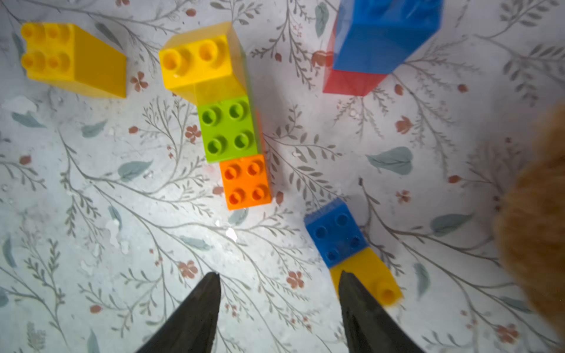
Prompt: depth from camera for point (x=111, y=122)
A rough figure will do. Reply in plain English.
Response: I'd estimate 161 mm.

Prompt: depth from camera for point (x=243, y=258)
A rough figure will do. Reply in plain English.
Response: I'd estimate 160 mm.

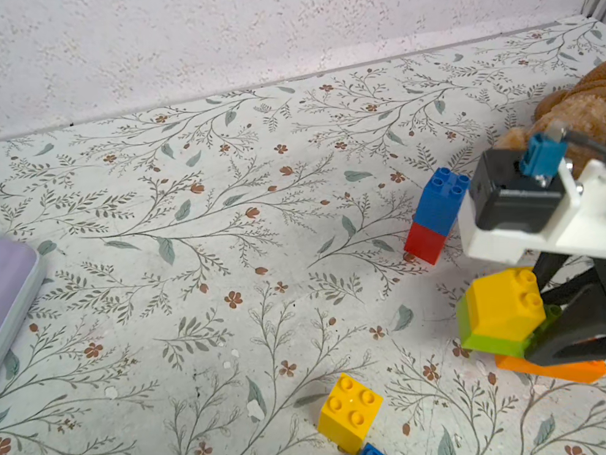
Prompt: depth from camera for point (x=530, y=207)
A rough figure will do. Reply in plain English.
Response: I'd estimate 200 mm.

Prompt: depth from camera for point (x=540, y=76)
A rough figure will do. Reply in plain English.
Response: I'd estimate 618 mm.

